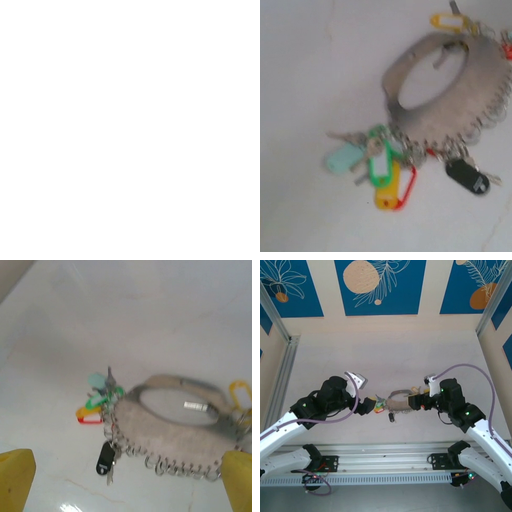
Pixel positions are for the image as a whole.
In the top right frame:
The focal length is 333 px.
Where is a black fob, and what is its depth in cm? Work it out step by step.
Location: (466, 174)
Edge pixels: (447, 162), (488, 190)
Size in pixels = √((488 − 447)² + (190 − 162)²) = 50 px
True size ≈ 5.0 cm
Distance = focal length × true size / size in pixels = 333 × 5.0 / 50 = 33.3 cm
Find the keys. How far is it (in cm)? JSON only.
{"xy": [383, 168], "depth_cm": 32.8}
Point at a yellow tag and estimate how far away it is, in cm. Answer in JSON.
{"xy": [446, 20], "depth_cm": 43.2}
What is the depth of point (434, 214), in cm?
31.8
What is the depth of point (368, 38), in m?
0.407
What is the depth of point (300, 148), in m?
0.335
